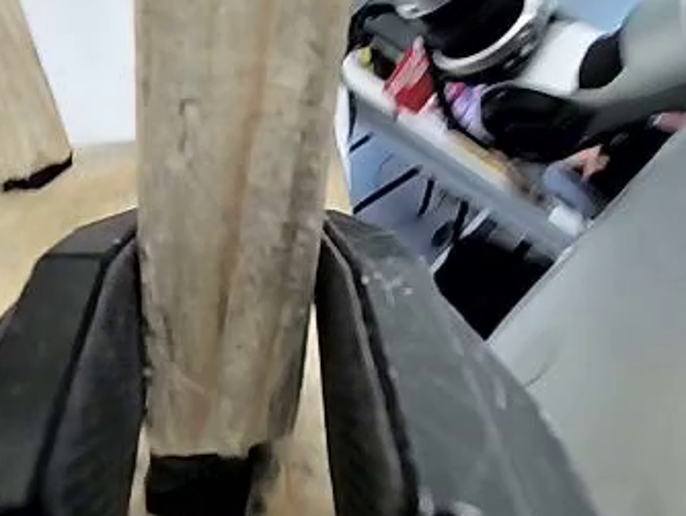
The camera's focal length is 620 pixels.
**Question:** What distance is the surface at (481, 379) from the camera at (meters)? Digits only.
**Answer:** 0.064

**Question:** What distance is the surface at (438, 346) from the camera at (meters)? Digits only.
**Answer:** 0.066

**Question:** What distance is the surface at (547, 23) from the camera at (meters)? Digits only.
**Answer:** 0.396

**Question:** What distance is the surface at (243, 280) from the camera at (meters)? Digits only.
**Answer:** 0.081

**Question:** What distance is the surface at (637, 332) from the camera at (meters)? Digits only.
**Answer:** 0.194

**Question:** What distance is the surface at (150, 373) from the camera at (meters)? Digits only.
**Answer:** 0.085

